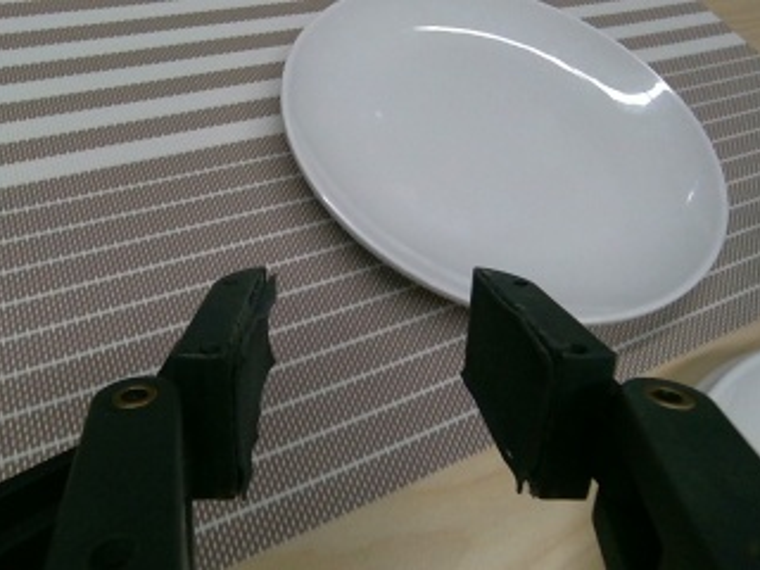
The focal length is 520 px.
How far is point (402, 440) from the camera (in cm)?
16.9
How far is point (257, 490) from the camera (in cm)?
15.5
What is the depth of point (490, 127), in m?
0.25
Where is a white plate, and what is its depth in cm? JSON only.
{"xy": [502, 131], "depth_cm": 24.7}
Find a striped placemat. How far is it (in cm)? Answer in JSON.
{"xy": [86, 214], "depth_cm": 19.2}
